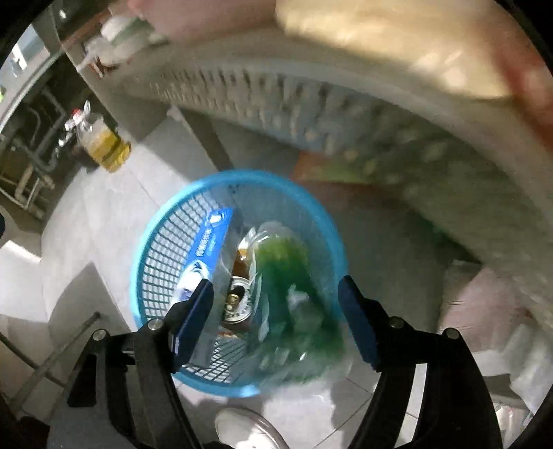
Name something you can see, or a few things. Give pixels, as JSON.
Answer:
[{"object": "box", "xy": [207, 249]}, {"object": "can", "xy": [238, 301]}]

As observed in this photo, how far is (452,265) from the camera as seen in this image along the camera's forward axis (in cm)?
31.6

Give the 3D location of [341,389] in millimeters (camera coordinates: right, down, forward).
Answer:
(119, 288, 282)

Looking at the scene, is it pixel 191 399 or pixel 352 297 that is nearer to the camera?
pixel 352 297

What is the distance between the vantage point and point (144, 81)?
20.4cm

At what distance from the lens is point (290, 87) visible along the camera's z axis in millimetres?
98

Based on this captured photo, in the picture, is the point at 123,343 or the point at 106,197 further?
the point at 106,197

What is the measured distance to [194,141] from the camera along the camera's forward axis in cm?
63.9

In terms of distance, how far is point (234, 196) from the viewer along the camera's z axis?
0.259 metres

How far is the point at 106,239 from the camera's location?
1.819 feet

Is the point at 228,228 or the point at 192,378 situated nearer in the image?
the point at 192,378

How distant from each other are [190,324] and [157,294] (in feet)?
0.621

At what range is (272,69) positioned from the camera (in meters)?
0.092

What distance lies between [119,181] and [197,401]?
2.629ft

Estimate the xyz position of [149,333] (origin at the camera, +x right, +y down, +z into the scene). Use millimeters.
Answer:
(-49, 41, 64)

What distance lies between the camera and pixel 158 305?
22.3 cm

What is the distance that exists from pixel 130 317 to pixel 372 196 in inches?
25.88

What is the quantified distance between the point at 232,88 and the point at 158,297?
0.244 meters
